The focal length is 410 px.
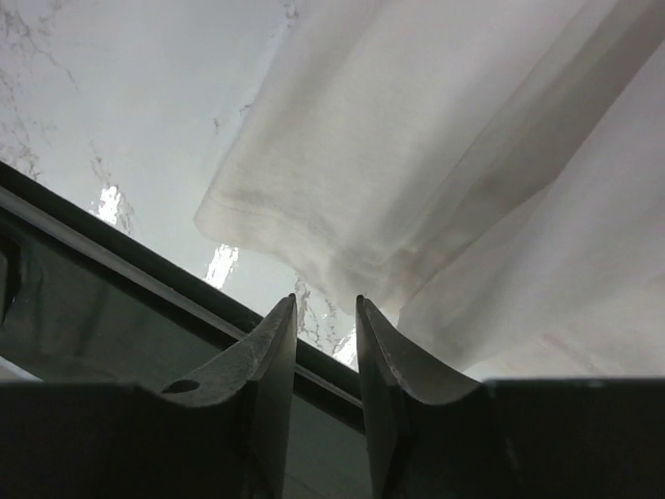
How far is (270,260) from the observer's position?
0.196 metres

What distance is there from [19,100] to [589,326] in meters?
0.279

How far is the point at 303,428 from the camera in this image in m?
0.242

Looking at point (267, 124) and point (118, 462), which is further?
point (267, 124)

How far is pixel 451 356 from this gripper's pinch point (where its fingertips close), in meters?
0.053

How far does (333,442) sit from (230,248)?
0.132m

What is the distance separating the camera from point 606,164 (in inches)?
4.90

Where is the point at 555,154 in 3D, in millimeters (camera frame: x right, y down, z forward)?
(81, -35, 145)

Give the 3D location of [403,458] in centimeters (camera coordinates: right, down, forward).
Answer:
(1.1, 3.1, 5.9)

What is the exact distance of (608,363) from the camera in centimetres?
17.6

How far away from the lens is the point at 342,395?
23.1 centimetres

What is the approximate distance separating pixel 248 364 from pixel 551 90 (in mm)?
131

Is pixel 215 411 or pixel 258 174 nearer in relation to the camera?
pixel 215 411

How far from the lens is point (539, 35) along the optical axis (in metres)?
0.131

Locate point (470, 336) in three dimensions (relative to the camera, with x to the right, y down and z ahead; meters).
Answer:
(0.051, 0.031, 0.148)

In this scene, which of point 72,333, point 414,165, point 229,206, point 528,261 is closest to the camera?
point 528,261

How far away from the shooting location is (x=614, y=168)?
124 millimetres

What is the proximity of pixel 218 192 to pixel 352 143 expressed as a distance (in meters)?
0.067

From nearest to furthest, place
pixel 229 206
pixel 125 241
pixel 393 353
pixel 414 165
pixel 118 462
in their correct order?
pixel 118 462, pixel 393 353, pixel 414 165, pixel 229 206, pixel 125 241

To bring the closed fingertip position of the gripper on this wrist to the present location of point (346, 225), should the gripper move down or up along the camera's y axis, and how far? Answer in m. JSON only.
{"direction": "up", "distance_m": 0.032}

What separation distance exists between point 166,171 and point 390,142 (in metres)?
0.104

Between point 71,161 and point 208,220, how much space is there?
0.250 ft

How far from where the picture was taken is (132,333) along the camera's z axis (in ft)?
0.789

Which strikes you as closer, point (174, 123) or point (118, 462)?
point (118, 462)

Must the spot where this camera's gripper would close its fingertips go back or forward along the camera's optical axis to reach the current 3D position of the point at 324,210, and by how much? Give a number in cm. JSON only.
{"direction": "forward", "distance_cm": 2.8}

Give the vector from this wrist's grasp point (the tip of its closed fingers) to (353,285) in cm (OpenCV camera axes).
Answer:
(1.3, -0.4, 4.2)

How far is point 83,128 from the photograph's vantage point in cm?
18.9
